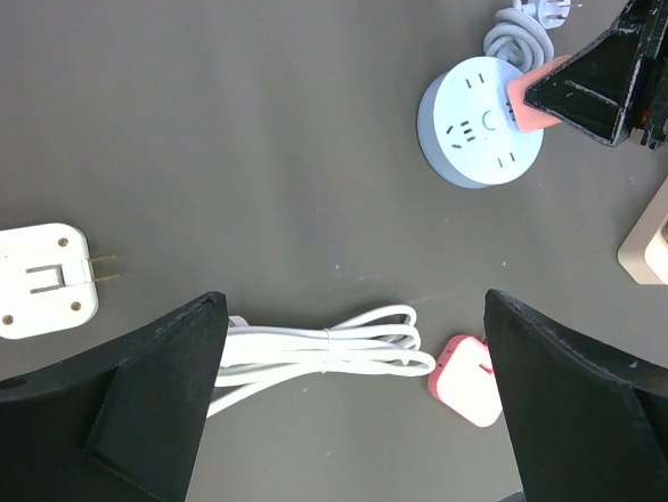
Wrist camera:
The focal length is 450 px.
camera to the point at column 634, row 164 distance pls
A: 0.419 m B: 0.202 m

A: 0.419 m

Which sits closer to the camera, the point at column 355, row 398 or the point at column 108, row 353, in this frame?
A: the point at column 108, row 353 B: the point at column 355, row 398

A: the point at column 108, row 353

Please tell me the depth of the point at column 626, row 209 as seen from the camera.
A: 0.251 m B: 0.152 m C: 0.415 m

C: 0.415 m

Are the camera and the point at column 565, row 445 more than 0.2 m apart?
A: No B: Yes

A: No

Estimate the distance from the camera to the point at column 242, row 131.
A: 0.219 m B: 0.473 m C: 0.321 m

C: 0.321 m

